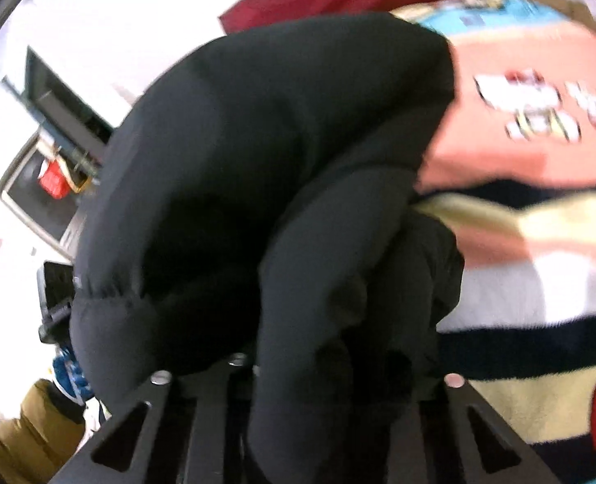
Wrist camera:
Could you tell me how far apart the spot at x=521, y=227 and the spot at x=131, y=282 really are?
254mm.

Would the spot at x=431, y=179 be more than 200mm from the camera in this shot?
Yep.

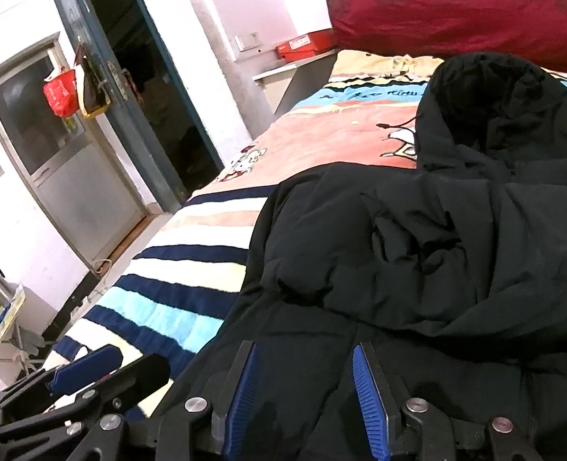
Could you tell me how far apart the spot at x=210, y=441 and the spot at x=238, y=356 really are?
43mm.

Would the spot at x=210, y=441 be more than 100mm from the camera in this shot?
Nope.

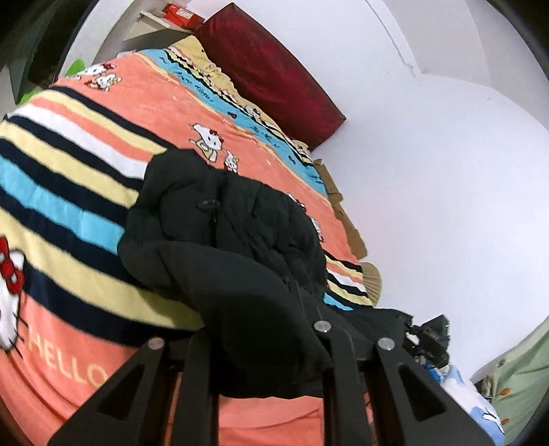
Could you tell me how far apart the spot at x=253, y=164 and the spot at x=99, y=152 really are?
644mm.

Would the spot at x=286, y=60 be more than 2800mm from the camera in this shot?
Nope.

